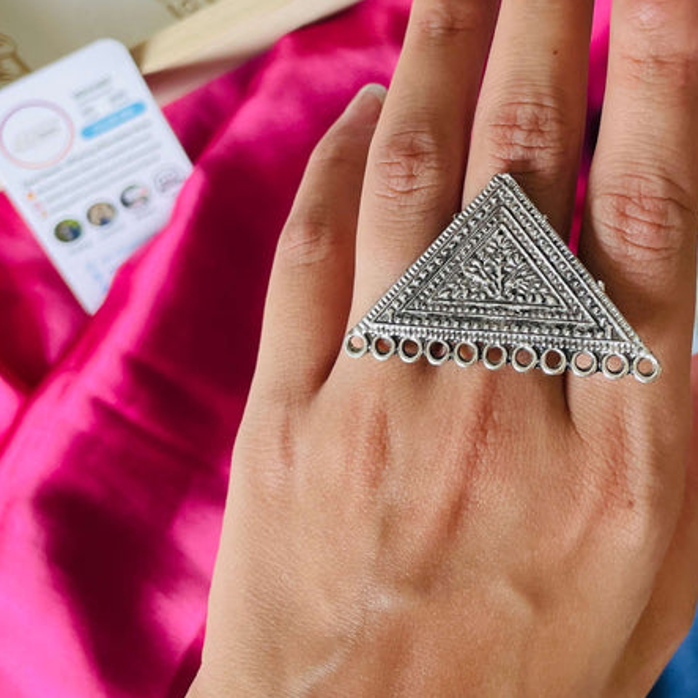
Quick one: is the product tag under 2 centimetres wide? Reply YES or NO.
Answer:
NO
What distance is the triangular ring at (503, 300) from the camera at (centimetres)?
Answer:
31.2
